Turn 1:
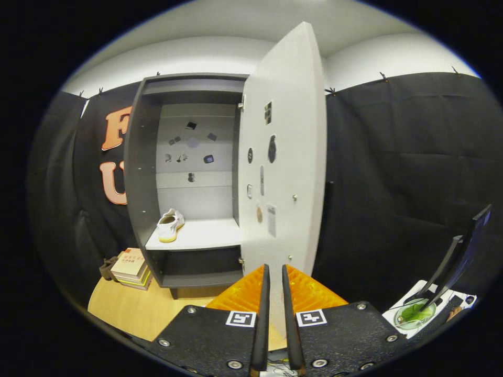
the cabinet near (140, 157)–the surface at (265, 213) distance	451 millimetres.
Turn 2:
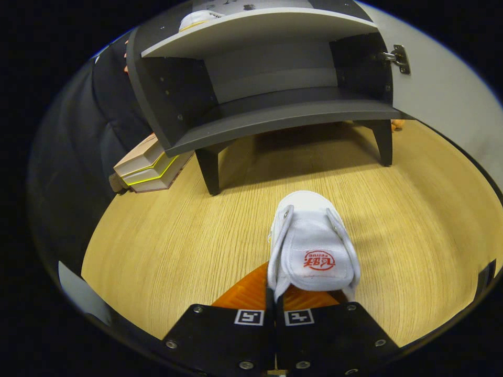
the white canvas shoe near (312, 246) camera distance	119 millimetres.
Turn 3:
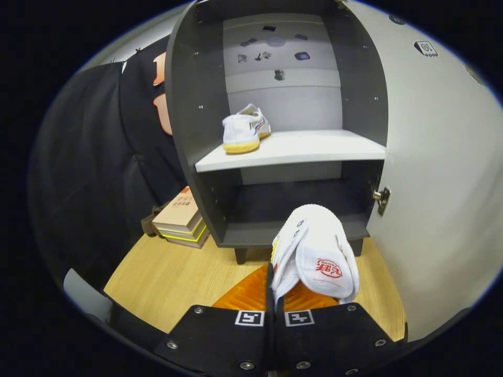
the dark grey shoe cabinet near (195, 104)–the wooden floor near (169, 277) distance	487 millimetres.
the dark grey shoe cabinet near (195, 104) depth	267 millimetres.
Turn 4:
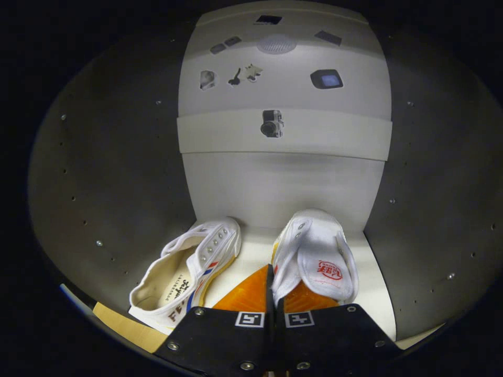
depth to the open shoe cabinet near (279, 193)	273 millimetres.
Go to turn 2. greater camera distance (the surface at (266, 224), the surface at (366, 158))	The surface at (366, 158).
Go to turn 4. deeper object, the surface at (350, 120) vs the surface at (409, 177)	The surface at (350, 120).
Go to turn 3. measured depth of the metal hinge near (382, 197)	233 millimetres.
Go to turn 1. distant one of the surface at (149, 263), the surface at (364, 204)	The surface at (364, 204).
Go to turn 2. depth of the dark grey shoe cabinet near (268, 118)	187 millimetres.
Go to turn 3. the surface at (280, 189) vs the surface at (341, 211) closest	The surface at (341, 211).
